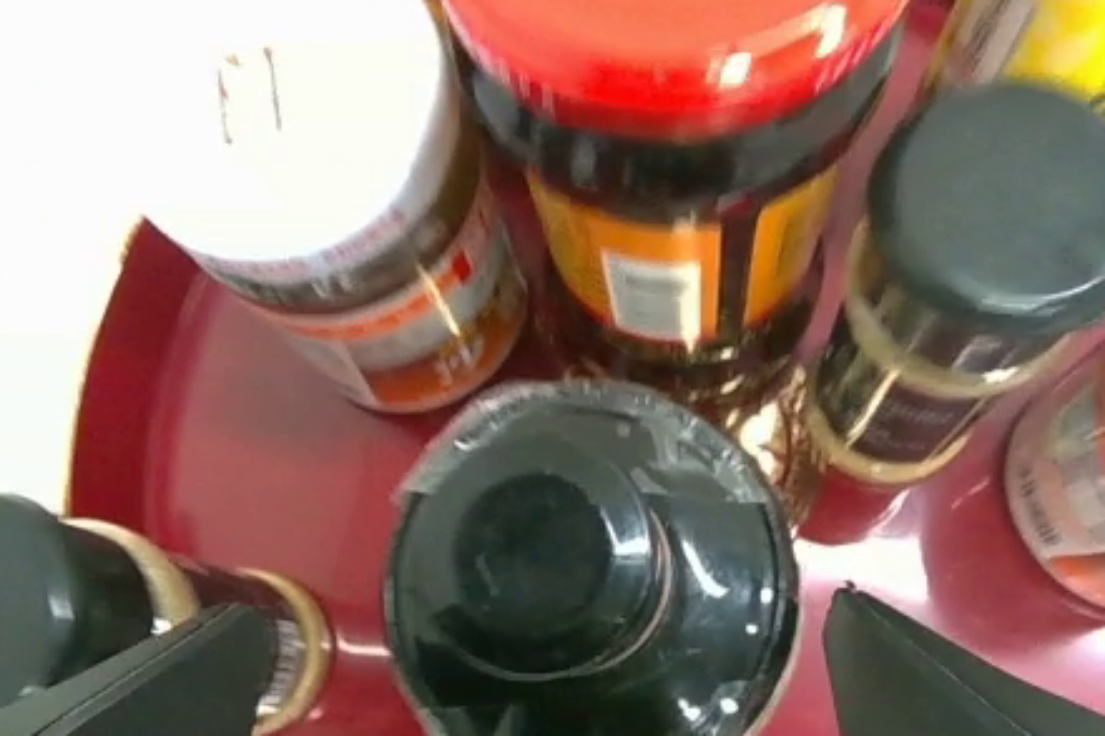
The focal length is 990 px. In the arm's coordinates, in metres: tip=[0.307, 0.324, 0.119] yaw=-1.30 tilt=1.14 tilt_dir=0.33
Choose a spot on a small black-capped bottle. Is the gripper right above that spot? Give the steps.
Small black-capped bottle: at (596, 573)
Going straight down, the gripper lands at: (541, 621)
Offset right in the picture ≈ 0.013 m
Offset up in the picture ≈ -0.002 m
Picture right, in the arm's axes = (cos(yaw), sin(yaw)) = (cos(-1.30), sin(-1.30)) = (0.267, -0.964)
Picture up, in the arm's axes = (-sin(yaw), cos(yaw)) = (0.964, 0.267)
Move = offset right · picture right + offset up · picture up = 0.013 · (0.267, -0.964) + (-0.002) · (0.964, 0.267) = (0.002, -0.013) m
Target = tip + move = (0.307, 0.324) + (0.002, -0.013) = (0.309, 0.311) m
Distance to move = √(0.002² + (-0.013)²) = 0.013 m
Lined up (within 0.02 m)? 0.013 < 0.02, so yes
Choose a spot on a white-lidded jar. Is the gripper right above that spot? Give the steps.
White-lidded jar: at (315, 172)
Going straight down, the gripper lands at: (541, 621)
Offset right in the picture ≈ -0.037 m
Offset up in the picture ≈ 0.076 m
Picture right, in the arm's axes = (cos(yaw), sin(yaw)) = (cos(-1.30), sin(-1.30)) = (0.267, -0.964)
Picture up, in the arm's axes = (-sin(yaw), cos(yaw)) = (0.964, 0.267)
Move = offset right · picture right + offset up · picture up = -0.037 · (0.267, -0.964) + 0.076 · (0.964, 0.267) = (0.063, 0.056) m
Target = tip + move = (0.307, 0.324) + (0.063, 0.056) = (0.370, 0.380) m
Distance to move = √(0.063² + 0.056²) = 0.084 m
Lined up (within 0.02 m)? 0.084 ≥ 0.02, so no
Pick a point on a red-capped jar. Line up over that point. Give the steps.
Red-capped jar: at (679, 46)
Going straight down, the gripper lands at: (541, 621)
Offset right in the picture ≈ 0.025 m
Offset up in the picture ≈ 0.063 m
Picture right, in the arm's axes = (cos(yaw), sin(yaw)) = (cos(-1.30), sin(-1.30)) = (0.267, -0.964)
Picture up, in the arm's axes = (-sin(yaw), cos(yaw)) = (0.964, 0.267)
Move = offset right · picture right + offset up · picture up = 0.025 · (0.267, -0.964) + 0.063 · (0.964, 0.267) = (0.067, -0.007) m
Target = tip + move = (0.307, 0.324) + (0.067, -0.007) = (0.374, 0.317) m
Distance to move = √(0.067² + (-0.007)²) = 0.067 m
Lined up already (within 0.02 m)? 0.067 ≥ 0.02, so no
